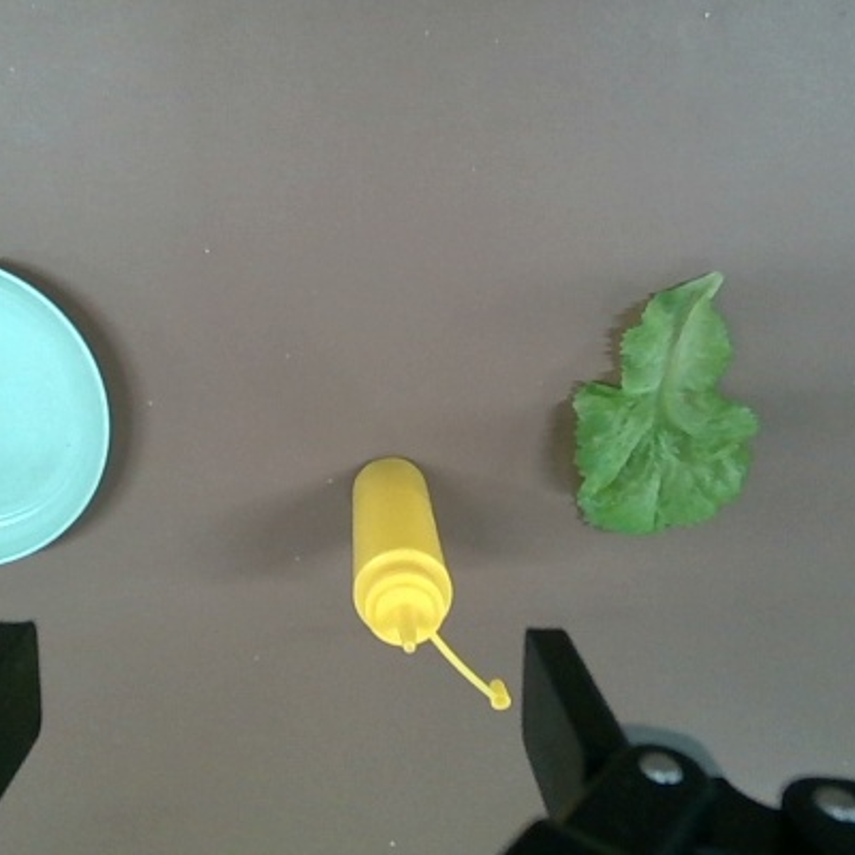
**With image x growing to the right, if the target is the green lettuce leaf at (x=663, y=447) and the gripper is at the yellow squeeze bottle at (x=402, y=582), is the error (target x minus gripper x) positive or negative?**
positive

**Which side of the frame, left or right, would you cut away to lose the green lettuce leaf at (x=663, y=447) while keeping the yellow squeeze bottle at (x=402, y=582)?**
right

